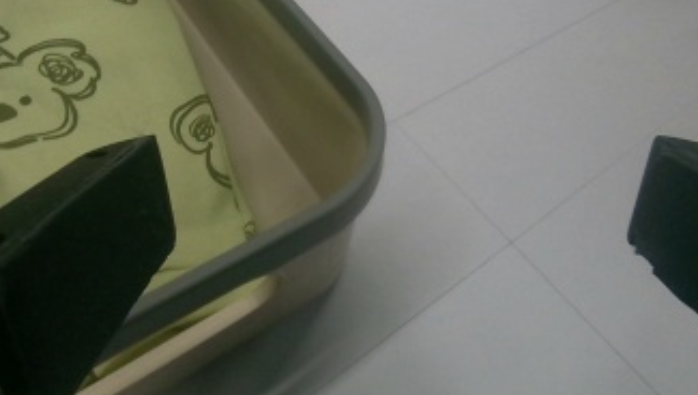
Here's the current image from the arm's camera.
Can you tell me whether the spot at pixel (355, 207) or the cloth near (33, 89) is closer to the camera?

the spot at pixel (355, 207)

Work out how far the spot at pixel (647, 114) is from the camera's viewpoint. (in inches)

10.7 in

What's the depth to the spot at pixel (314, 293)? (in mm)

193 mm

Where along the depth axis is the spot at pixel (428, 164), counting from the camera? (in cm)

24.7 cm

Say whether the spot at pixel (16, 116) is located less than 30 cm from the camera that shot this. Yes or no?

yes

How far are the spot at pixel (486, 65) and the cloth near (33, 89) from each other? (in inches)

9.6 in

